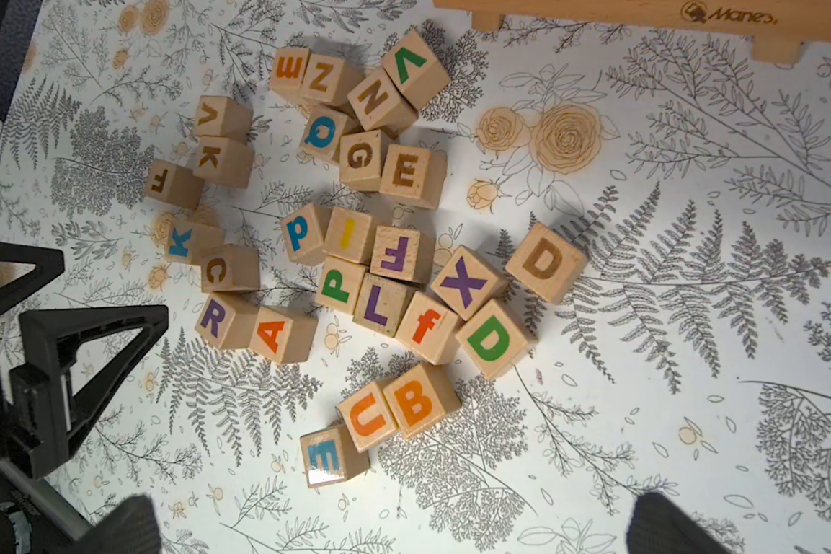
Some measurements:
Centring the white flower-print table cover at column 801, row 360 horizontally in the photo means moving it to the left.
Left/right direction to push the white flower-print table cover at column 801, row 360 to the pale block at column 493, row 339: left.
